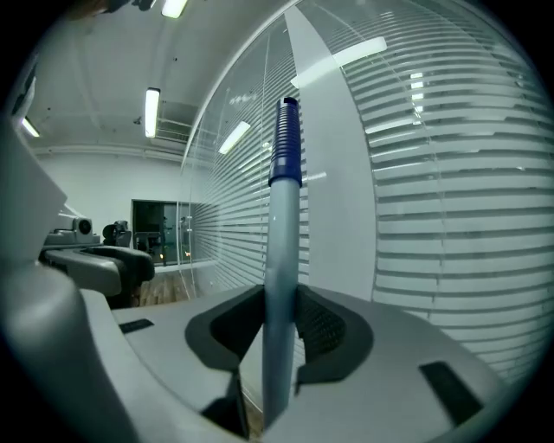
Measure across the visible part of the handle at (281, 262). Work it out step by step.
Actual span ≈ 2.5 cm
Edges: (266, 262), (298, 263)
Span in the image = √((298 − 266)² + (263 − 262)²) = 32 px
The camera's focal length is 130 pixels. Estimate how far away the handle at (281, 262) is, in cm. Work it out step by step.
Depth = focal length × actual span ÷ span in the image = 130 × 2.5 ÷ 32 = 10.2 cm
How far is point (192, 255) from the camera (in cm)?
106.5
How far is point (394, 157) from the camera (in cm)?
12.7
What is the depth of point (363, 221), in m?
0.158
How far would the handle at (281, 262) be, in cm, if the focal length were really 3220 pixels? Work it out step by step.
Depth = focal length × actual span ÷ span in the image = 3220 × 2.5 ÷ 32 = 251.6 cm
